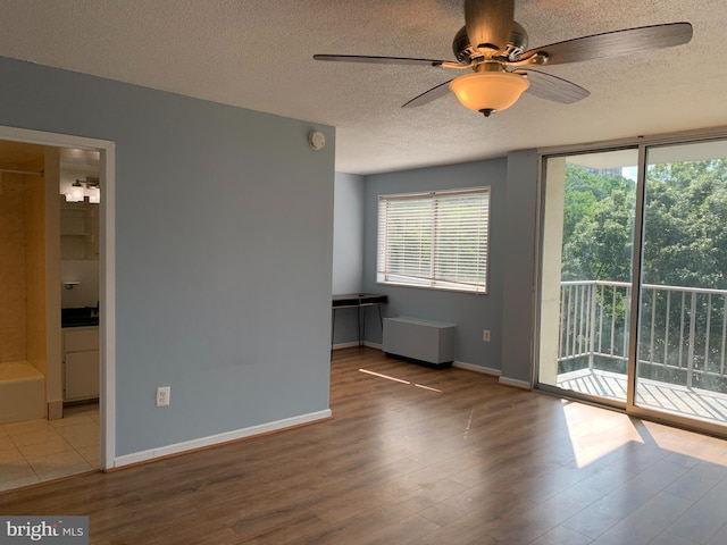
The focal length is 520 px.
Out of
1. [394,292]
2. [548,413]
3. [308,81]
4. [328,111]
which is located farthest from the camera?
[394,292]

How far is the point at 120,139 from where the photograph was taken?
10.2 feet

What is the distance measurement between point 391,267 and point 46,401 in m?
4.19

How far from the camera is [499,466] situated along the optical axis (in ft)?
10.8

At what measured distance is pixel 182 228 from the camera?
3375 mm

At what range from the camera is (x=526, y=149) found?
5.01 metres

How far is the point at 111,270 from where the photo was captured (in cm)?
308

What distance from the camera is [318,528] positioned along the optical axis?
8.30 ft

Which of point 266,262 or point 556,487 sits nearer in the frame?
point 556,487

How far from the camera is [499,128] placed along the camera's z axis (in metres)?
4.11

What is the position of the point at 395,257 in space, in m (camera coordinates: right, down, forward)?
(0.43, -0.20, 6.86)

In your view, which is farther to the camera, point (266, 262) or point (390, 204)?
point (390, 204)

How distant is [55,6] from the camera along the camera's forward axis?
2094mm

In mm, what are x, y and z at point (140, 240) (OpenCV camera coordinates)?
(-1375, -199, 3195)

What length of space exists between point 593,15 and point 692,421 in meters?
3.37

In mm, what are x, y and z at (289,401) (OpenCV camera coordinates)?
(-569, 987, 3971)

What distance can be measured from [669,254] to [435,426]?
233 centimetres

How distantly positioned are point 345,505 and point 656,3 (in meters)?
2.69

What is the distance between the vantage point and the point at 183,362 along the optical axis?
341 cm

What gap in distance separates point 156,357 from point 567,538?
8.33ft

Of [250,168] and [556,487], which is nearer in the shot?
[556,487]

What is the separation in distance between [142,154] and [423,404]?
3011 mm

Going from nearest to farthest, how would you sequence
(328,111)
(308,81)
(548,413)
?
(308,81)
(328,111)
(548,413)
